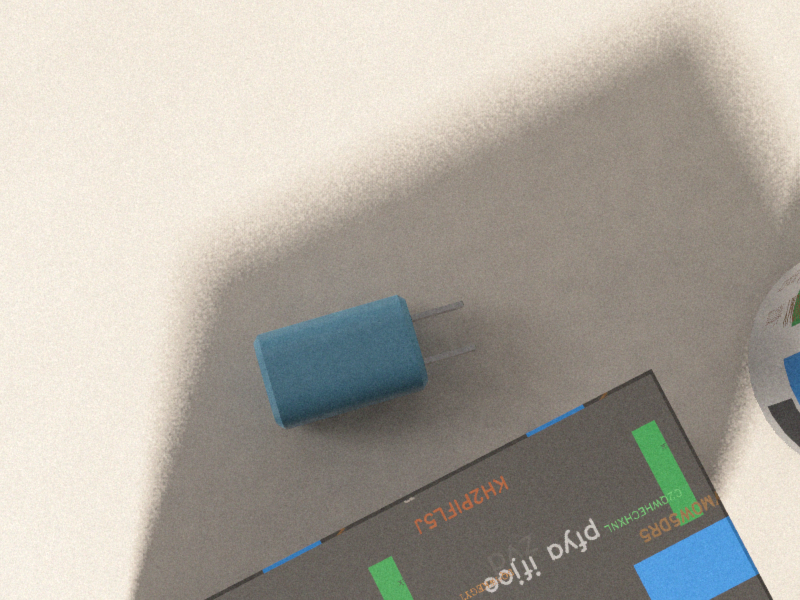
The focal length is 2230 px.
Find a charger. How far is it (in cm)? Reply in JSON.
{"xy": [345, 360], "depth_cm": 61.2}
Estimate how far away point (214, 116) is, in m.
0.647
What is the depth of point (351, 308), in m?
0.619
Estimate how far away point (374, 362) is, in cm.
61.2
